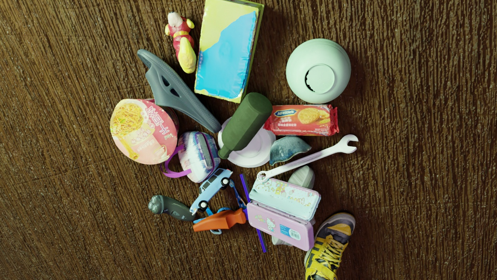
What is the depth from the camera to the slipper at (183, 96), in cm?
85.8
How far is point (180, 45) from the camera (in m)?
0.782
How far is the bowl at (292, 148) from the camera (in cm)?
88.5
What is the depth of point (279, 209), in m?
0.871
